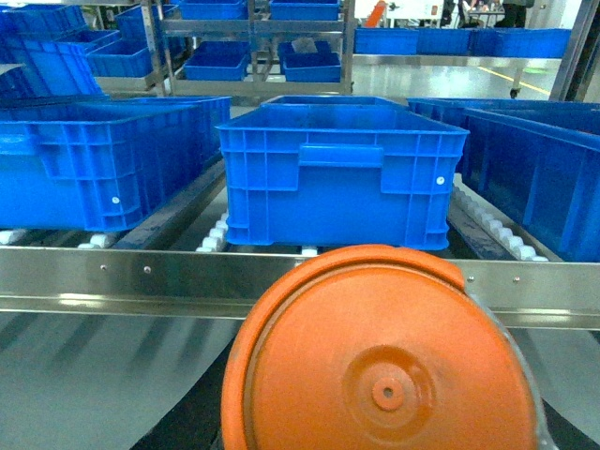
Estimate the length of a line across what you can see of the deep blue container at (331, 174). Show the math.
Actual size ≈ 29.3 cm
Edge pixels: (227, 172), (452, 178)
Size in pixels = √((452 − 227)² + (178 − 172)²) = 225 px
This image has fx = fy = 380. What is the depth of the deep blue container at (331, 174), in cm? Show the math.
Depth = focal length × actual size / size in pixels = 380 × 29.3 / 225 = 49.5 cm
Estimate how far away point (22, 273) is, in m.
0.480
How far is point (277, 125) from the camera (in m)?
0.861
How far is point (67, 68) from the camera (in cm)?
113.8
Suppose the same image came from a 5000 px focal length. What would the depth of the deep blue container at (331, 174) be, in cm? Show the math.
Depth = focal length × actual size / size in pixels = 5000 × 29.3 / 225 = 651.1 cm
